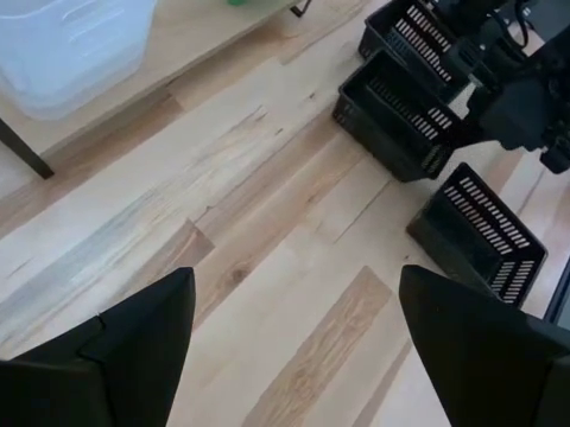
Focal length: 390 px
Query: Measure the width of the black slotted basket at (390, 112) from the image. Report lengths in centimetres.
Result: 15.9 cm
